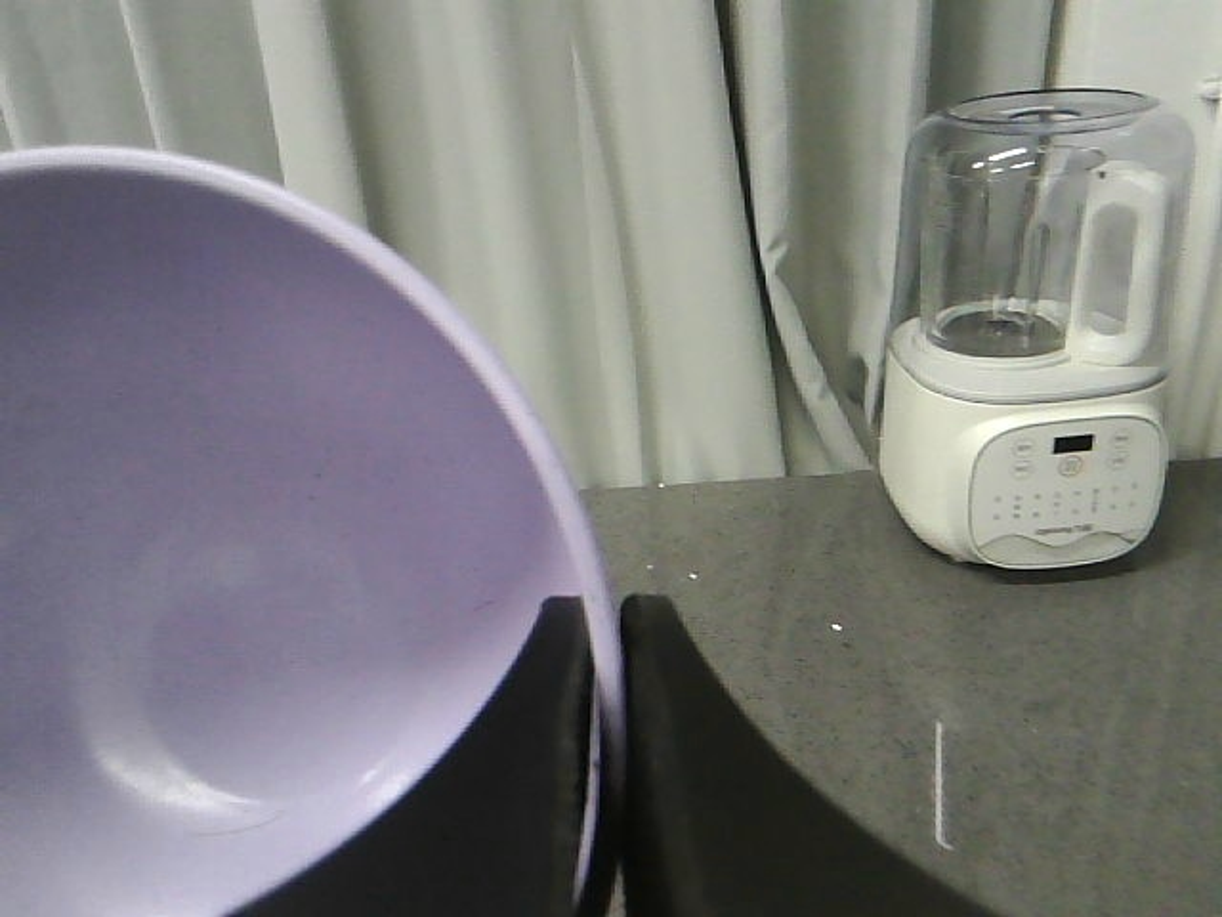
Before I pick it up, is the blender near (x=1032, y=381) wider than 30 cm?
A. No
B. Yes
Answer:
A
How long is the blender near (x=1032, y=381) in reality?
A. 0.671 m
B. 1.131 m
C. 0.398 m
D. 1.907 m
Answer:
C
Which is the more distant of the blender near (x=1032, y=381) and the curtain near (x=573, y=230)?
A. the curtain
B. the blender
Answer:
A
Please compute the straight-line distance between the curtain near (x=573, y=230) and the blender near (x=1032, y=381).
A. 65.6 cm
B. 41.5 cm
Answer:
B
